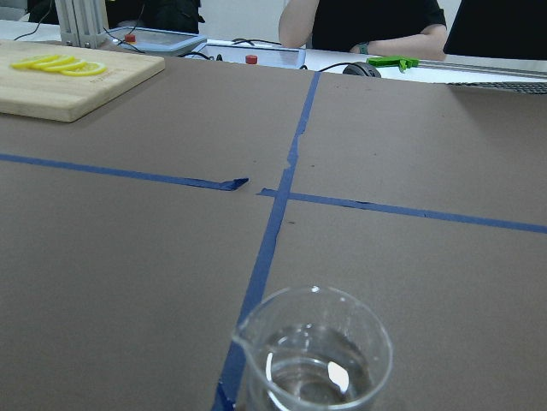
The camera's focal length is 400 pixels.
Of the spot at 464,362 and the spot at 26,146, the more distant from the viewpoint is the spot at 26,146.
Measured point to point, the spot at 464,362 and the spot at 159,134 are 34 cm apart.
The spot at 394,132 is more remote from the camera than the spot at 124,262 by 21 cm.
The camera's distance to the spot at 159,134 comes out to 41 cm.
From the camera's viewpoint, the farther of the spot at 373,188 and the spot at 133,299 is the spot at 373,188.
